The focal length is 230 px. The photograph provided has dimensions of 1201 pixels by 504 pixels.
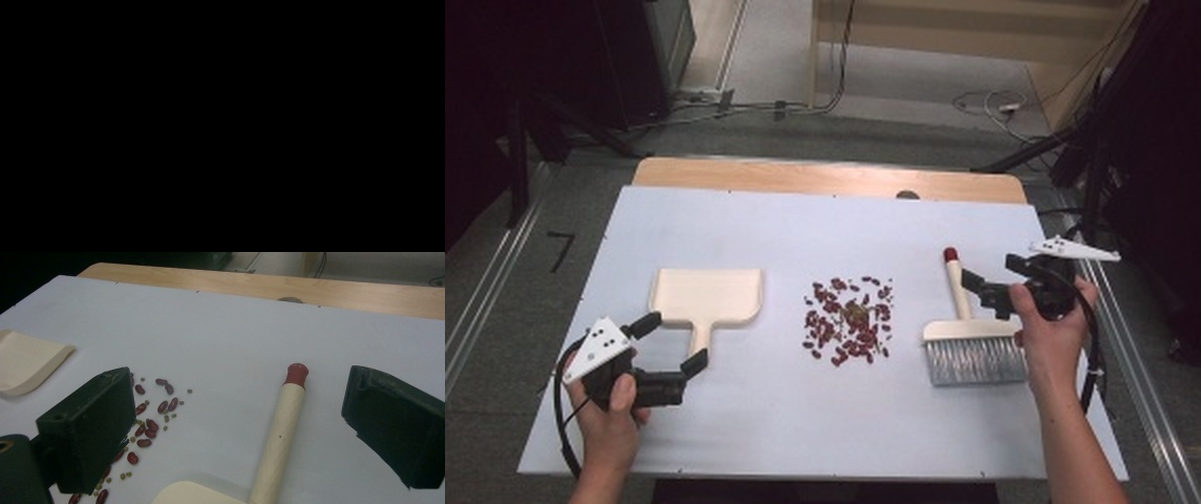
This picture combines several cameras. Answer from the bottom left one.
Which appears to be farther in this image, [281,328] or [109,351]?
[109,351]

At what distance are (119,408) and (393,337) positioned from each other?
305 mm

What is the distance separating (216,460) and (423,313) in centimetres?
31.8

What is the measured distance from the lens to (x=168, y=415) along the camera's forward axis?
251mm

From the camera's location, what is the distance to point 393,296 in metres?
0.321

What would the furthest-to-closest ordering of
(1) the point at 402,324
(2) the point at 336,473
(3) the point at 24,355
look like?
(3) the point at 24,355 > (1) the point at 402,324 > (2) the point at 336,473

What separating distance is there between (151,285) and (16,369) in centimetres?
27.8

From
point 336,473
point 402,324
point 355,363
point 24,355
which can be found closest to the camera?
point 336,473

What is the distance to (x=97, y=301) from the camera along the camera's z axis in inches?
17.19

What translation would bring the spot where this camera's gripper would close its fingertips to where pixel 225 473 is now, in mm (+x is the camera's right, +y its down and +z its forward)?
(-5, 78, 90)

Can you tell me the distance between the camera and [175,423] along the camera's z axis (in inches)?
9.56

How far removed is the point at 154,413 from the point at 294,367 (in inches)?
6.28

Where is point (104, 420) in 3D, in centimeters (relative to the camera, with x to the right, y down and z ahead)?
(-3.6, 1.3, 7.0)

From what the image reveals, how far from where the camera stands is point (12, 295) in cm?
65.4

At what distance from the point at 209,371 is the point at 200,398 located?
1.56 inches

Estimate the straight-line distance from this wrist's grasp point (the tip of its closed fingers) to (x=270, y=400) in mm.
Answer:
136

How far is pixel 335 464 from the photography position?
0.191 m

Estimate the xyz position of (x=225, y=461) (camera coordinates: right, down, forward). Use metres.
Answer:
(0.003, 0.077, 0.209)

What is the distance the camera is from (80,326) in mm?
392

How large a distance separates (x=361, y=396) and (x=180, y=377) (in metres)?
0.227

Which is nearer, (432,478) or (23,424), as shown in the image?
(432,478)

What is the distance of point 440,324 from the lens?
0.263m

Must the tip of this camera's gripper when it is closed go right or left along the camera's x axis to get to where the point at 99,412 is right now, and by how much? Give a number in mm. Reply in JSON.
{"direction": "left", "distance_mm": 45}

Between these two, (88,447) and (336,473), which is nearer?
(88,447)

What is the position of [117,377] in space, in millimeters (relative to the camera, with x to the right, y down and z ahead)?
(-37, 0, 79)

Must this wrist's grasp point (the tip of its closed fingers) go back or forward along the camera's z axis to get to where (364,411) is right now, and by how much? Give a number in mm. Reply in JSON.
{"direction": "back", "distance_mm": 34}

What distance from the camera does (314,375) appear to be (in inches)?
9.86
